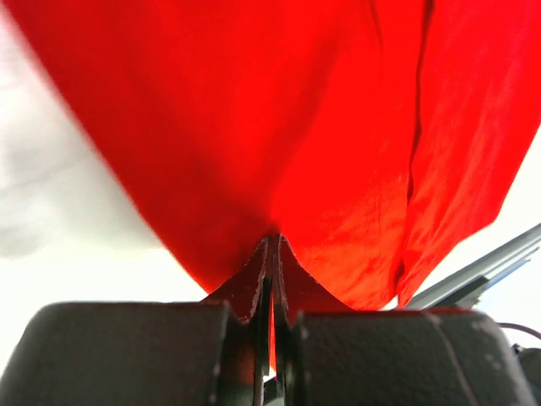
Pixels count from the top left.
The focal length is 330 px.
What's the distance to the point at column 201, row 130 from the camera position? 10.2 cm
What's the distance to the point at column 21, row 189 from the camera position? 8.6 cm
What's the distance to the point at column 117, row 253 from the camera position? 11.2 cm
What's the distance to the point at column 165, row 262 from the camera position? 12.5 cm
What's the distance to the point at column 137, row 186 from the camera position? 10.1 cm
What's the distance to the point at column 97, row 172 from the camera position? 9.3 cm
